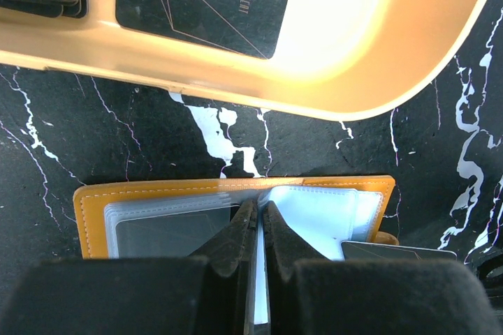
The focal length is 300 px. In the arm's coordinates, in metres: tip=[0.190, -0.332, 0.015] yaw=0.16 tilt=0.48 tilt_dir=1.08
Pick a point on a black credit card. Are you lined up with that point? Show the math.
Black credit card: pixel (235, 26)
Spot straight below the gripper: (257, 202)
Offset right in the image ≈ -0.010 m
Offset up in the image ≈ 0.081 m
Image right, in the arm's axes = (cos(yaw), sin(yaw)) = (cos(0.16), sin(0.16)) = (0.987, 0.159)
Image up, in the arm's axes = (-sin(yaw), cos(yaw)) = (-0.159, 0.987)
Move = offset right × image right + offset up × image up = -0.010 × (0.987, 0.159) + 0.081 × (-0.159, 0.987) = (-0.023, 0.078) m
New position = tip + move = (0.190, -0.332) + (-0.023, 0.078) = (0.167, -0.254) m
Distance to move = √((-0.023)² + 0.078²) = 0.081 m
Lined up (within 0.02 m)? 0.081 ≥ 0.02, so no
